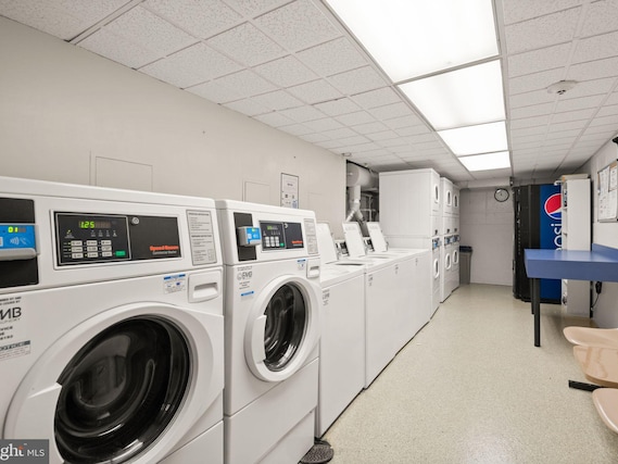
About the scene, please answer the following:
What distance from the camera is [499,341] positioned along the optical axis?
3353 mm

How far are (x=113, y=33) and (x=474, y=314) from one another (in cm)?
486

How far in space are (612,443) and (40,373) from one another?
8.98 ft

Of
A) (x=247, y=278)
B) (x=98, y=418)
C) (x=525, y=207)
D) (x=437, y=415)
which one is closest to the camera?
(x=98, y=418)

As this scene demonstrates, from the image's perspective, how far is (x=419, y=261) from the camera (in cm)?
390

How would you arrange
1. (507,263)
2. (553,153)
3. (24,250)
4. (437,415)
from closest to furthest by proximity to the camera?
(24,250) → (437,415) → (553,153) → (507,263)

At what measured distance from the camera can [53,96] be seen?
1.68 meters

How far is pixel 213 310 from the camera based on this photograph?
1179 millimetres

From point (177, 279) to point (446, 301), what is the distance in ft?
16.7

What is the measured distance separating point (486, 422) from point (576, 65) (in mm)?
2264

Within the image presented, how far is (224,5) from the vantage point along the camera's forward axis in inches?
55.0

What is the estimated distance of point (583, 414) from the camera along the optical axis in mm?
2043

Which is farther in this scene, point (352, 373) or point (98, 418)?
point (352, 373)

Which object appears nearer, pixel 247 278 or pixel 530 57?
pixel 247 278

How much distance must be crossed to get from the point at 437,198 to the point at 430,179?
1.56ft

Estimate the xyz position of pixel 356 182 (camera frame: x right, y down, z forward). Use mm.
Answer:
(712, -737, 4627)

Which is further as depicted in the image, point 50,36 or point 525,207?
point 525,207

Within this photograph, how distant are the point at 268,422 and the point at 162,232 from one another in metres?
1.01

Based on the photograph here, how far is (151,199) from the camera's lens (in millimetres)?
1067

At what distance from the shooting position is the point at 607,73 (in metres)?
1.87

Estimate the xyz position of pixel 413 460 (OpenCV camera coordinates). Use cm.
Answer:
(57, 125, 171)

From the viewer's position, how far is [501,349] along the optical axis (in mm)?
3146

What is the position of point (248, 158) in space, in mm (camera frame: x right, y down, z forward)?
(-530, -652, 2809)
